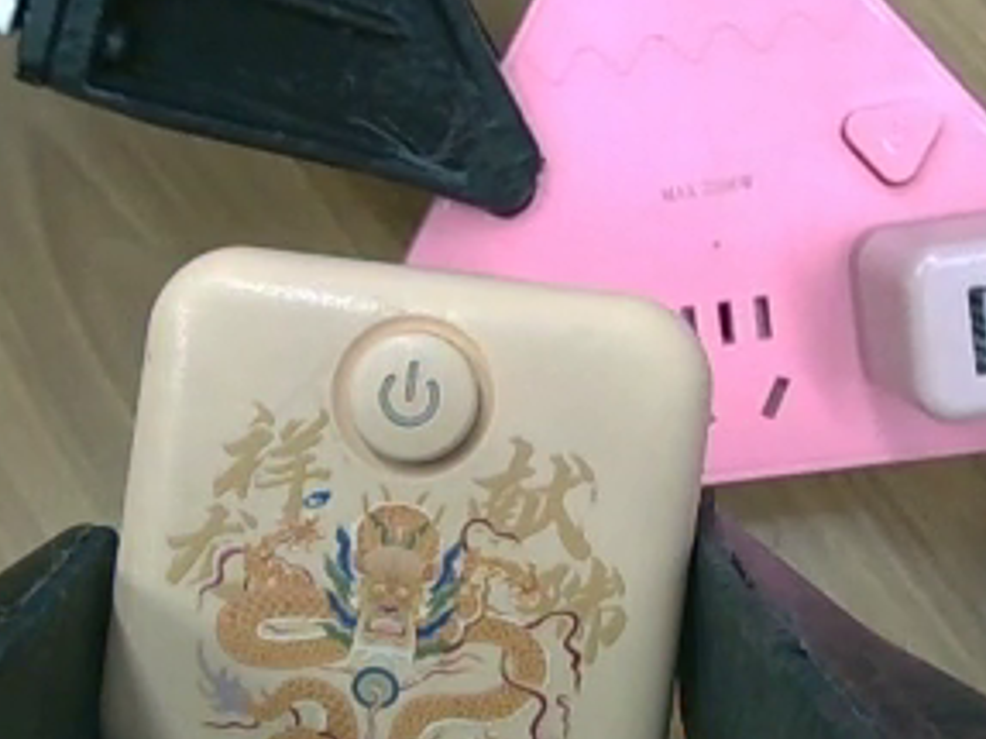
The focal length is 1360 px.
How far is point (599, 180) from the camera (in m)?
0.236
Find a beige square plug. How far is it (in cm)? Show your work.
Pixel: (413, 486)
Edge pixels: (125, 520), (680, 594)
Apparent size = √((680 - 125)² + (594 - 520)²) = 560 px
True size ≈ 5.4 cm
Distance = focal length · true size / apparent size = 1360 · 5.4 / 560 = 13.1 cm
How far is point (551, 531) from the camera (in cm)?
12.9
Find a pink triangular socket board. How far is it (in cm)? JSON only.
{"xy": [733, 108], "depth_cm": 23.0}
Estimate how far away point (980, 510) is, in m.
0.258
